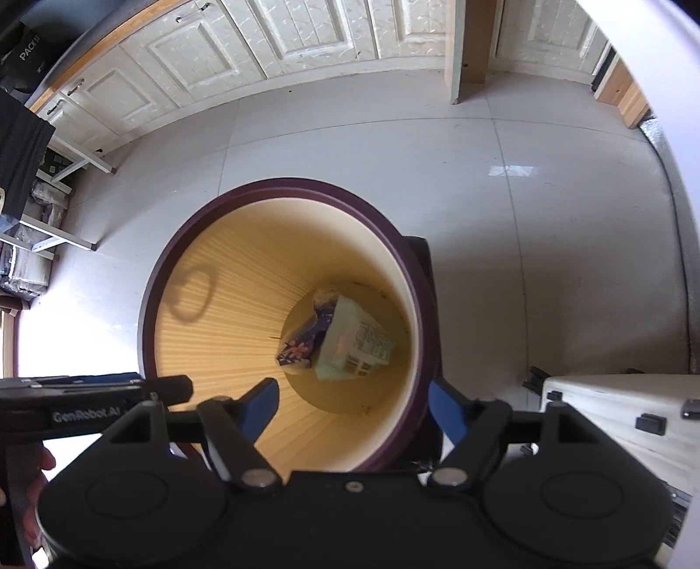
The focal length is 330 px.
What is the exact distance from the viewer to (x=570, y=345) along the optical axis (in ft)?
2.028

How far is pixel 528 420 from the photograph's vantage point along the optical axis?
0.260 feet

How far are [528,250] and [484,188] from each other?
0.180 m

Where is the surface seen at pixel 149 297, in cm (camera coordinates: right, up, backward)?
(-18.3, 0.5, -24.4)

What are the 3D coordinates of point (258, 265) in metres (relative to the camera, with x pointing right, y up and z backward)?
(-0.107, 0.042, -0.339)

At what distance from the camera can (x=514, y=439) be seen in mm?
80

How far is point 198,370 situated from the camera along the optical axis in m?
0.292

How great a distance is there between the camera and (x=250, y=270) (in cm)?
33.7

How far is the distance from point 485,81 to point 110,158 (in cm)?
146.5

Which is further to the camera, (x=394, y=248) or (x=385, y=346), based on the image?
(x=385, y=346)

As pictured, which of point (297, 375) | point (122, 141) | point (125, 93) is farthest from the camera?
point (122, 141)

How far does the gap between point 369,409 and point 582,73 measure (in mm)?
1123

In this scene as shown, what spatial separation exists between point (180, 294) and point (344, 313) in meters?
0.199

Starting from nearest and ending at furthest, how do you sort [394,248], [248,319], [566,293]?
[394,248], [248,319], [566,293]

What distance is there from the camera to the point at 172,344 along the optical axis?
0.869ft

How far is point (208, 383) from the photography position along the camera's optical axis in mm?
300

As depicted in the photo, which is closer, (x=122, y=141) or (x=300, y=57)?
(x=300, y=57)

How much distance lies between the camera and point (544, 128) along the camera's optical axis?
69.3 centimetres

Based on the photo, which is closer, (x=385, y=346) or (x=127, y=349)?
(x=385, y=346)

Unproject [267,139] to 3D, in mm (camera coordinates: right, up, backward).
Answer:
(-259, 476, -835)

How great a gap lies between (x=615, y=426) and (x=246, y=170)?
991mm

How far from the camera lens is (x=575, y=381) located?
442 millimetres

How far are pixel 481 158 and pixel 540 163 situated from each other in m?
0.162
